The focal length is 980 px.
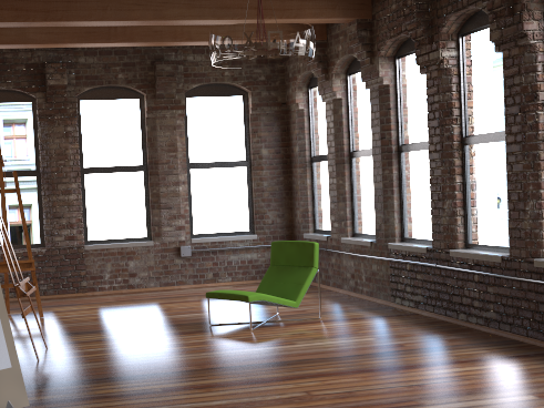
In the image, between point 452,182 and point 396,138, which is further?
point 396,138

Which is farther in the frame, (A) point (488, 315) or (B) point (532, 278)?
(A) point (488, 315)

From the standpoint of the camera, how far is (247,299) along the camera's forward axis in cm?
928

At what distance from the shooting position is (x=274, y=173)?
46.0 ft

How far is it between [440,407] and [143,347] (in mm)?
3457

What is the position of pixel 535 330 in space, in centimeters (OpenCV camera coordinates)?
(211, 102, 794)

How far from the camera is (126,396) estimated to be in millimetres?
6570

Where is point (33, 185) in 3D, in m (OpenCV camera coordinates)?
(-3.24, -0.25, 13.22)

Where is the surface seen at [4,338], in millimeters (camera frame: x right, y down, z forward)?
(-944, 476, 3412)

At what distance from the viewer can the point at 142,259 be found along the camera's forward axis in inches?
531

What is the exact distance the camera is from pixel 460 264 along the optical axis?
360 inches

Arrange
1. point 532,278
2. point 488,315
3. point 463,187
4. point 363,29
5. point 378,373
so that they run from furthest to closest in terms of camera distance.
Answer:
point 363,29, point 463,187, point 488,315, point 532,278, point 378,373

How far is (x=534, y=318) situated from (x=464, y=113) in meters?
2.24

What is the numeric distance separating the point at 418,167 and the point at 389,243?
919 millimetres

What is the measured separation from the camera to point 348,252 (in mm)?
11958

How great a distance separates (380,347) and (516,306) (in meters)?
1.19

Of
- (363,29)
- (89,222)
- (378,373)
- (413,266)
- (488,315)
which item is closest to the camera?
(378,373)

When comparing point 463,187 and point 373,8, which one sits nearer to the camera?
point 463,187

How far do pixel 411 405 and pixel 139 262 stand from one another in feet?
26.1

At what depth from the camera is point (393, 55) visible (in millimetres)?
10735

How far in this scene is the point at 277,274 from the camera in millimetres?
10138

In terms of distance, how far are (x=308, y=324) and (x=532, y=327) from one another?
2385mm

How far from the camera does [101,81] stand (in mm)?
13276
